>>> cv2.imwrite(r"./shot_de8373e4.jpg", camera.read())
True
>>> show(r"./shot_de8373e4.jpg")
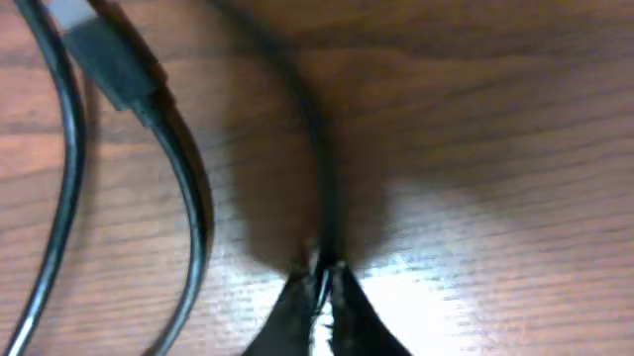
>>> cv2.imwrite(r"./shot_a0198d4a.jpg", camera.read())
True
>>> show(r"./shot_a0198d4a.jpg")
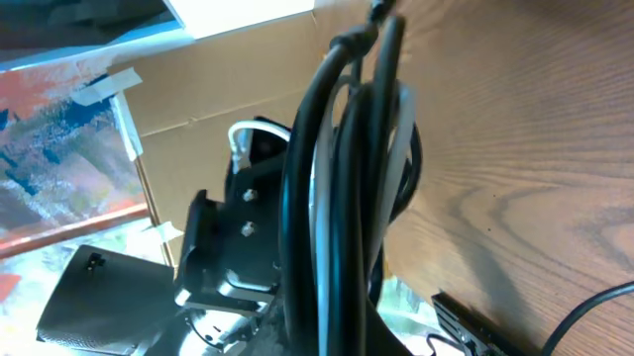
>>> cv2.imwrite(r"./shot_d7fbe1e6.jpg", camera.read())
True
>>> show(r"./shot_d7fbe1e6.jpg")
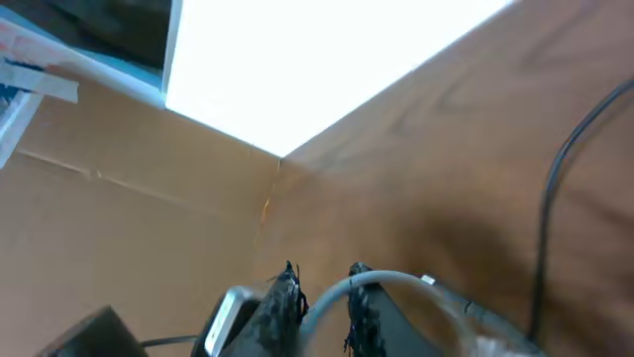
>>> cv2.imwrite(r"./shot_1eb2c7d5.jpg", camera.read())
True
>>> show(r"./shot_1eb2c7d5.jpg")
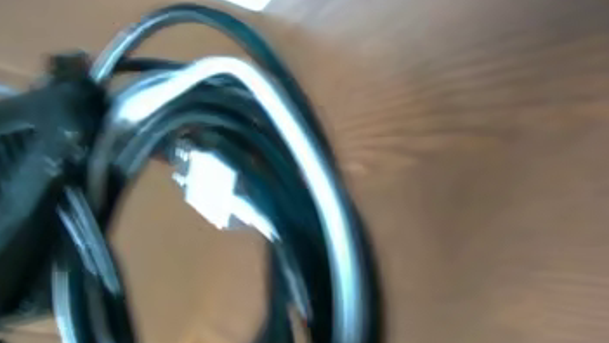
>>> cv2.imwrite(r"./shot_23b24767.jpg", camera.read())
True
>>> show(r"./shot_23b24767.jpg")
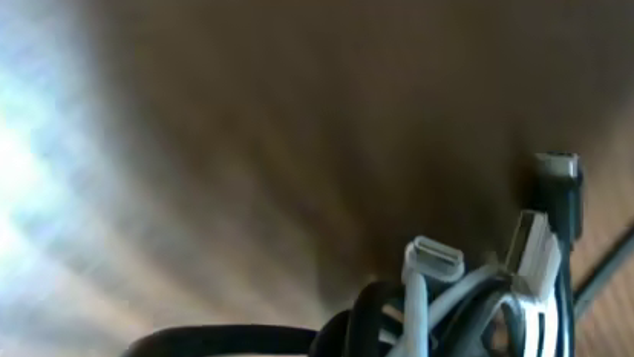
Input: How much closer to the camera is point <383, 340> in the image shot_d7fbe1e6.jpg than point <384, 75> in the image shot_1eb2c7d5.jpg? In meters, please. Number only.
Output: 0.455
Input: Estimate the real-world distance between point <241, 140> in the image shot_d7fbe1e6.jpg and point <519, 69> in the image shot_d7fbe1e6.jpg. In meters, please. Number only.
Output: 0.711
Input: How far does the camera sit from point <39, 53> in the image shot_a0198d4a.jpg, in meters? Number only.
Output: 0.836
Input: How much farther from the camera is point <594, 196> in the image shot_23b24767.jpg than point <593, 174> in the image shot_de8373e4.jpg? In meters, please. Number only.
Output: 0.040
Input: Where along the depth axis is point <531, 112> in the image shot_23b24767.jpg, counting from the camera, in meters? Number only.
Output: 0.096
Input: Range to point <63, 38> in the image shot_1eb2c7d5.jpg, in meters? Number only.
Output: 0.878
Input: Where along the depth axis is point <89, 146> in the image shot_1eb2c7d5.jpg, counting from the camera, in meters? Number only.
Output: 0.156
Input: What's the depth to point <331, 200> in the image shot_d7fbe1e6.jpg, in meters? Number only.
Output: 0.582
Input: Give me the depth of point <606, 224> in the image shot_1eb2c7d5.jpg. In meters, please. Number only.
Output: 0.266
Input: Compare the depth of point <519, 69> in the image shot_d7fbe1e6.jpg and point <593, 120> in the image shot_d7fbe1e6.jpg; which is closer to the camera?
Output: point <593, 120> in the image shot_d7fbe1e6.jpg
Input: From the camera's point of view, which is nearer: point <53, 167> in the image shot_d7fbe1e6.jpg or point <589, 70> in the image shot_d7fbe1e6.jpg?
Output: point <589, 70> in the image shot_d7fbe1e6.jpg
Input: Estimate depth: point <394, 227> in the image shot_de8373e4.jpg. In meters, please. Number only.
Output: 0.088
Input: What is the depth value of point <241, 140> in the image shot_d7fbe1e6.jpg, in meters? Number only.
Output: 0.901
